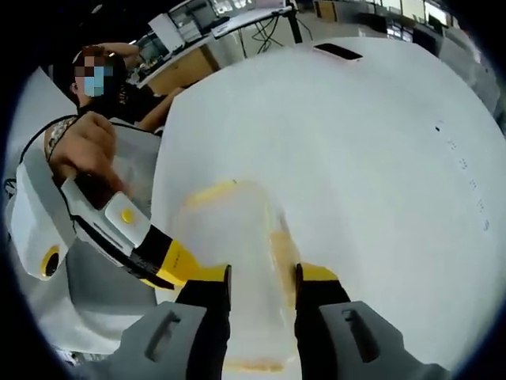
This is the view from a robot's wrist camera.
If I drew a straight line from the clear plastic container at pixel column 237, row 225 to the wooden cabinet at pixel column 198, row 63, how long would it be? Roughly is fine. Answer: 1.87 m.
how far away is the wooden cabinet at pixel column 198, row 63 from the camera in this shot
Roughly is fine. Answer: 1.30 m.
